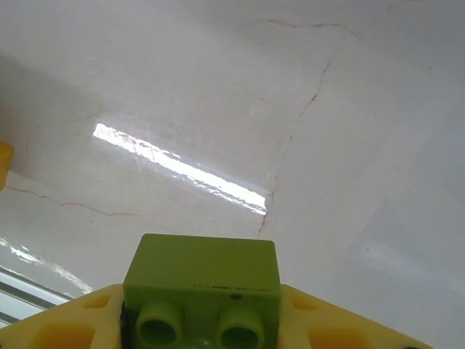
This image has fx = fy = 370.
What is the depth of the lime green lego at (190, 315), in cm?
7.4
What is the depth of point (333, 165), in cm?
19.9
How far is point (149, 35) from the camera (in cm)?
18.4
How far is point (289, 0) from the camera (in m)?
0.170
